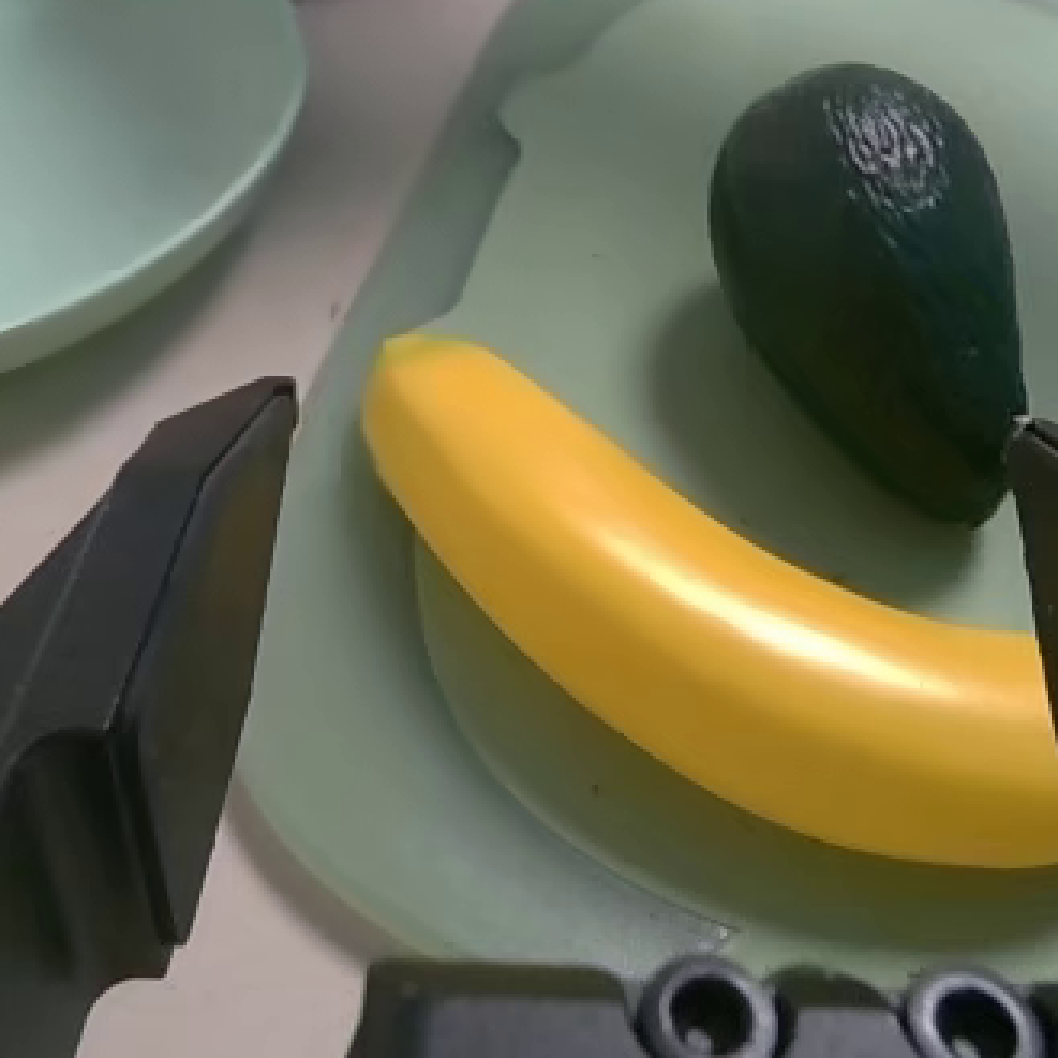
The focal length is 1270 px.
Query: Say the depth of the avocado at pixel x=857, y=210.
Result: The camera is 22.8cm from the avocado at pixel x=857, y=210.
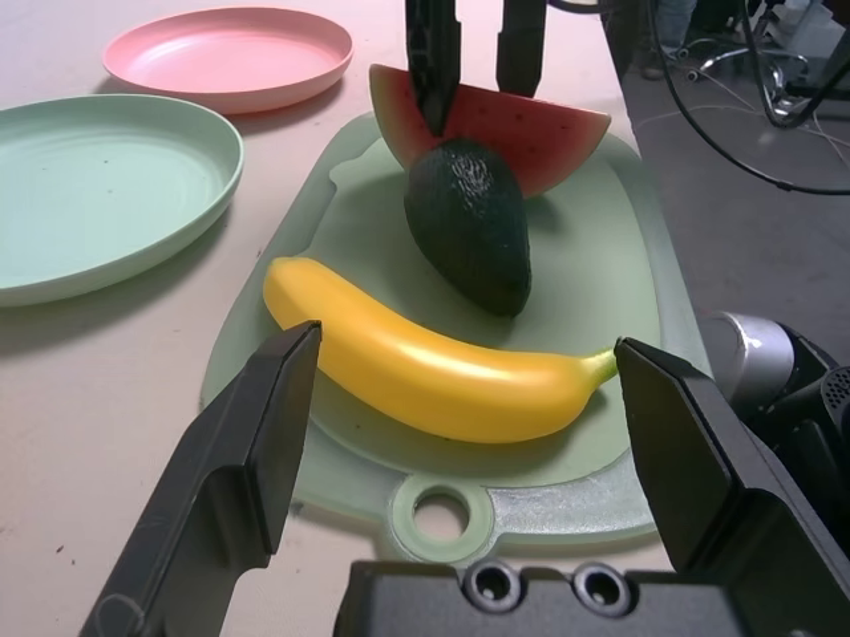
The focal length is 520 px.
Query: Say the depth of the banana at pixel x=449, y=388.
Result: The camera is 18.7cm from the banana at pixel x=449, y=388.
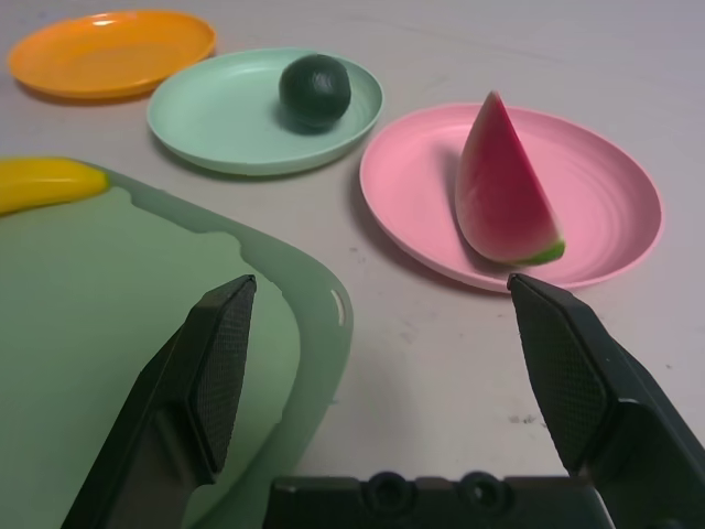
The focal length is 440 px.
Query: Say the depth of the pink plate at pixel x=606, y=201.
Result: The camera is 29.9cm from the pink plate at pixel x=606, y=201.
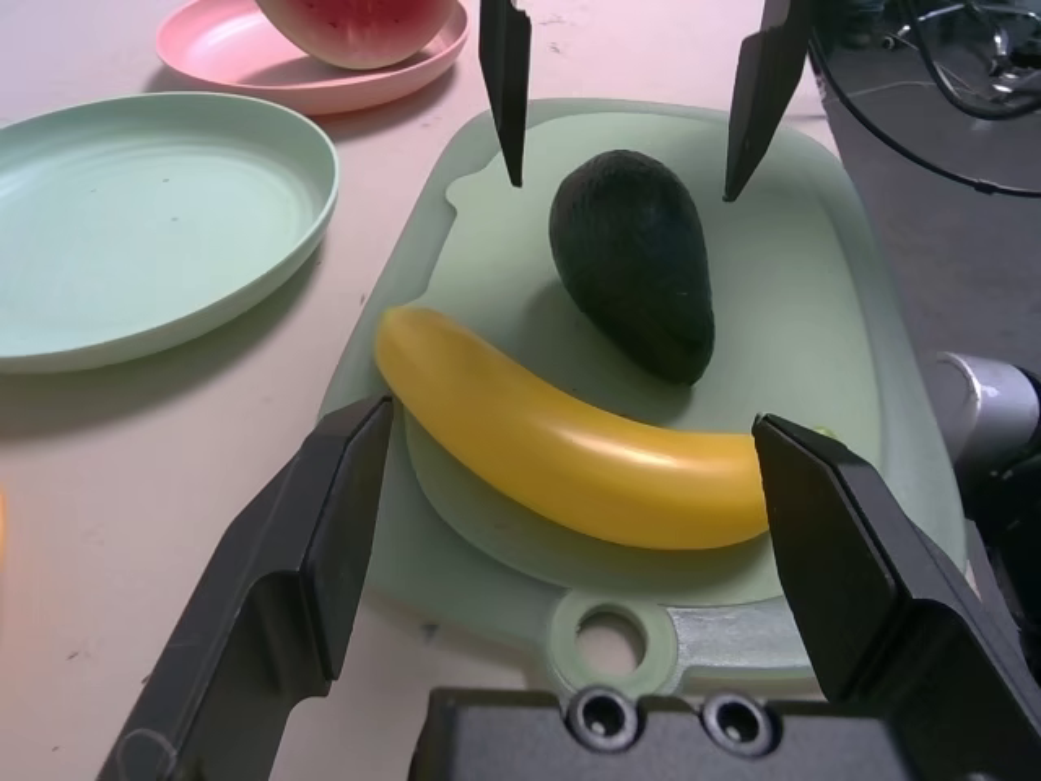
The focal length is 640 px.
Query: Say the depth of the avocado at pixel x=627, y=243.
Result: The camera is 22.1cm from the avocado at pixel x=627, y=243.
